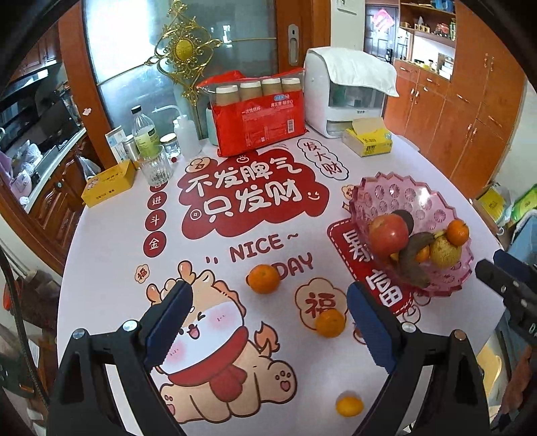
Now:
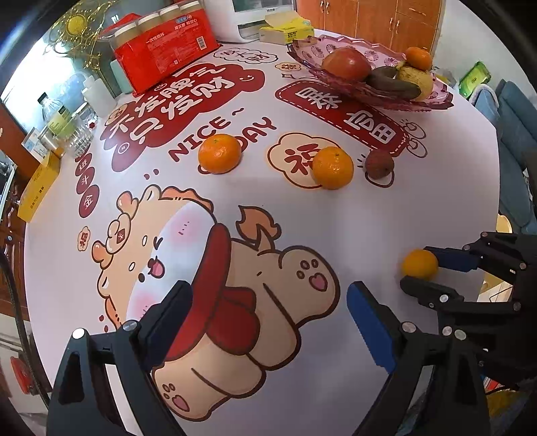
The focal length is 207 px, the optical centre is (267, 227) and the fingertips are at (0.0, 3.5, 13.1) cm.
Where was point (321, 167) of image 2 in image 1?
[322, 322]
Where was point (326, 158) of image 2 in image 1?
[327, 320]
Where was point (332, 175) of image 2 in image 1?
[326, 331]
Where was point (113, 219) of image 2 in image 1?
[171, 277]
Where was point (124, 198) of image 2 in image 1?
[185, 265]
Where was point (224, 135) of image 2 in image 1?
[271, 269]
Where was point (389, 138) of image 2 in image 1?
[393, 302]
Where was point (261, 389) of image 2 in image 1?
[225, 422]
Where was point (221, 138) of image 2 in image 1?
[269, 271]
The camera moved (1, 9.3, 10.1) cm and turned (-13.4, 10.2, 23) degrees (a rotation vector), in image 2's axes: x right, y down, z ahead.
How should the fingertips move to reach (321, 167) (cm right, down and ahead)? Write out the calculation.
Match in image 1: (322, 322)
Lens distortion: too large to triangulate
Depth ≈ 17.5 cm
Right of the camera ≈ 4.9 cm
Down from the camera ≈ -5.4 cm
From the fingertips = (right, down, depth) - fingertips = (4.9, -5.4, 17.5) - (0.0, 3.5, 13.1) = (4.9, -8.9, 4.4) cm
Between the fingers? no
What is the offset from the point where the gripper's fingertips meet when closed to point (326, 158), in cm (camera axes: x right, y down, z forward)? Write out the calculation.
Match in image 1: (327, 320)
Lens distortion: too large to triangulate
Depth ≈ 17.2 cm
Right of the camera ≈ 5.3 cm
Down from the camera ≈ -6.1 cm
From the fingertips = (right, down, depth) - fingertips = (5.3, -6.1, 17.2) - (0.0, 3.5, 13.1) = (5.3, -9.6, 4.1) cm
Between the fingers? no
